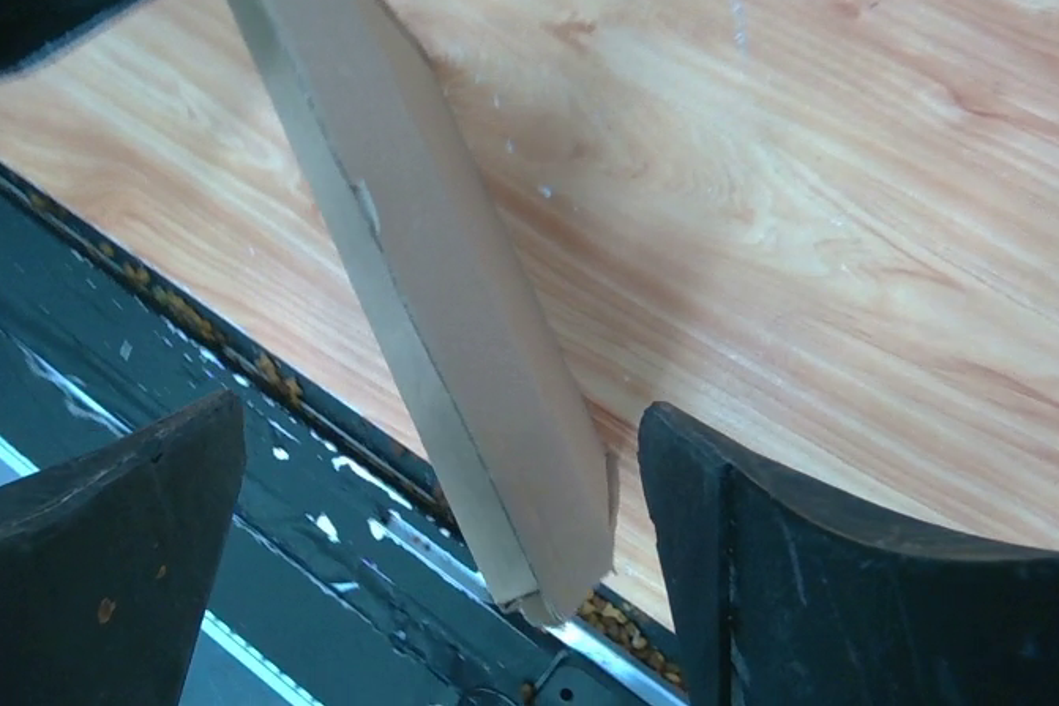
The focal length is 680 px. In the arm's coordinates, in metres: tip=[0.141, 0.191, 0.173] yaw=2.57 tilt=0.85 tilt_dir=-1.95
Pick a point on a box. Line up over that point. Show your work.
Box: at (450, 300)
Where the gripper would land: (465, 391)
Gap right in the picture ≈ -0.007 m
Gap up in the picture ≈ 0.023 m
Picture right, in the arm's axes = (cos(yaw), sin(yaw)) = (cos(2.57), sin(2.57)) = (-0.841, 0.541)
Picture up, in the arm's axes = (-sin(yaw), cos(yaw)) = (-0.541, -0.841)
Move = gap right × picture right + gap up × picture up = -0.007 × (-0.841, 0.541) + 0.023 × (-0.541, -0.841) = (-0.007, -0.023) m
New position = tip + move = (0.141, 0.191) + (-0.007, -0.023) = (0.134, 0.168) m
Distance to move = √((-0.007)² + (-0.023)²) = 0.024 m
Already lined up (within 0.02 m)? 0.024 ≥ 0.02, so no
